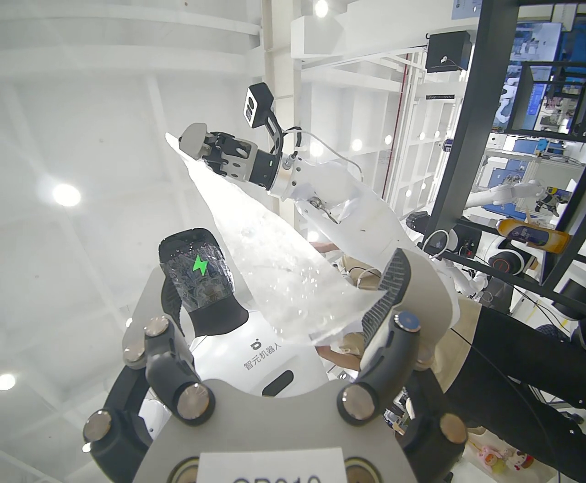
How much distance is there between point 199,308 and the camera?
517 millimetres

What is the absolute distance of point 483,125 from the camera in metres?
0.67

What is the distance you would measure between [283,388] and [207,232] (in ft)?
1.31

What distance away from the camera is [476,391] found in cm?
58.3

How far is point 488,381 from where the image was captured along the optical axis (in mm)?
567

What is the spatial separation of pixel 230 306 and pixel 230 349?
11.8cm

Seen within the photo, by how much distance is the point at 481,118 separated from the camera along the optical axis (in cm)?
63.4

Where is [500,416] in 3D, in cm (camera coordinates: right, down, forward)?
(58.1, 45.8, 53.5)

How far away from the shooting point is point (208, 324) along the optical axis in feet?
1.67

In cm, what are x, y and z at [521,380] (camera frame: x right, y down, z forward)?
(62.3, 35.5, 52.4)

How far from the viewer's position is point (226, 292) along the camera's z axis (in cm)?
54.0

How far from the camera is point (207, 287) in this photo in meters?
0.52

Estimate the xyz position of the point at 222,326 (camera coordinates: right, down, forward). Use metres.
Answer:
(-0.137, 0.186, 0.500)

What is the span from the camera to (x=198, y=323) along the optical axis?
518 mm
